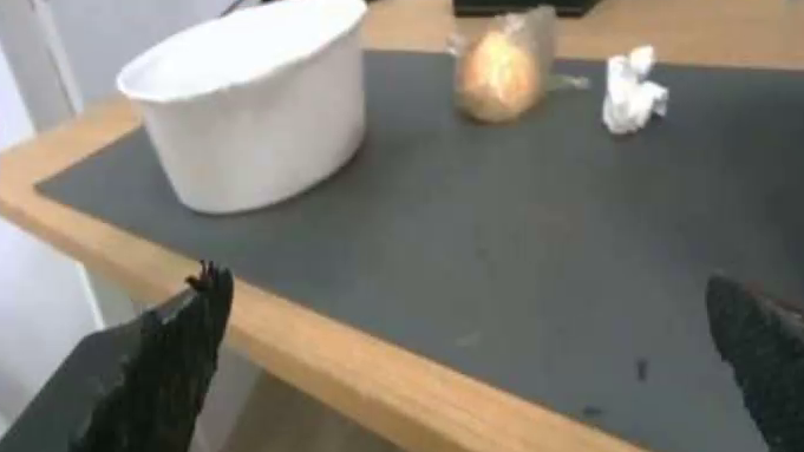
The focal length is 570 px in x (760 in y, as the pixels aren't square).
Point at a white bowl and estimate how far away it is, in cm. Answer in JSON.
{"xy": [248, 98], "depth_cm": 44.1}
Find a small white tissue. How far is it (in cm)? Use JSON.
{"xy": [634, 98], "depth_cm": 47.5}
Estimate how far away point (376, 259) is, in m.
0.419
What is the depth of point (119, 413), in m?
0.085
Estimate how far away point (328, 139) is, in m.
0.514
